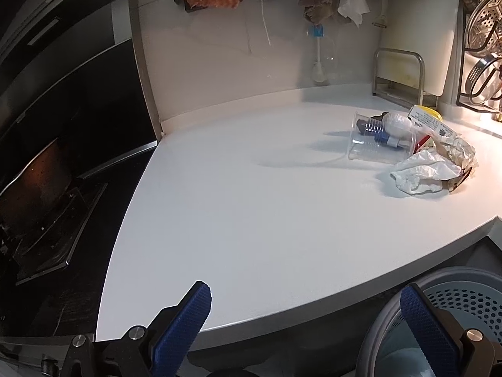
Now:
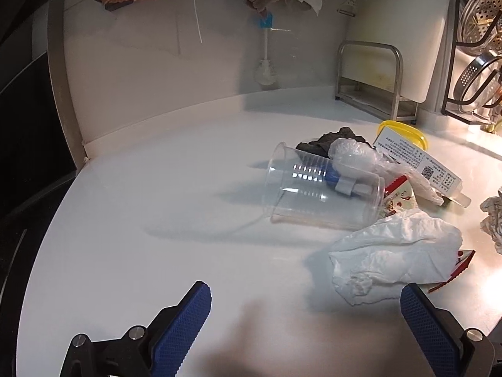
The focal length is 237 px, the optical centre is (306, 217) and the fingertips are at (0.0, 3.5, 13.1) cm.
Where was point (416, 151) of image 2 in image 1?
[434, 120]
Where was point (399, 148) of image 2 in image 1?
[423, 118]
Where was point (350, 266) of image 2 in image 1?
[405, 174]
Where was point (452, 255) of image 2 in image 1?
[459, 167]
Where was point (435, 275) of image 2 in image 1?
[451, 177]
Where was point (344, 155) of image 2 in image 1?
[393, 121]
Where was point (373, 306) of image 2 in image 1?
[422, 195]
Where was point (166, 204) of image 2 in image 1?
[268, 151]
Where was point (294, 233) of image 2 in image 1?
[366, 164]
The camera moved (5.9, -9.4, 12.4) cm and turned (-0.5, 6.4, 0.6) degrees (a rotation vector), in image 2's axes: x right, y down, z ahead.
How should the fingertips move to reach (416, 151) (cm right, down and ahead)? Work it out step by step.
Same point in image 1: (434, 120)
Lens distortion: too large to triangulate
Estimated depth ≈ 21.2 cm
Right of the camera ≈ 11.1 cm
Down from the camera ≈ -6.6 cm
From the fingertips = (right, down, depth) - fingertips = (11.1, -6.6, 21.2) - (0.0, 3.5, 13.1) = (11.1, -10.1, 8.1) cm
Would the fingertips close on that exact spot? no
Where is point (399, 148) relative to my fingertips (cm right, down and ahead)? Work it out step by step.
Same point in image 1: (423, 118)
Lens distortion: too large to triangulate
Estimated depth ≈ 21.4 cm
Right of the camera ≈ 9.2 cm
Down from the camera ≈ -6.8 cm
From the fingertips = (right, down, depth) - fingertips = (9.2, -6.8, 21.4) - (0.0, 3.5, 13.1) = (9.2, -10.3, 8.3) cm
Would the fingertips close on that exact spot? no
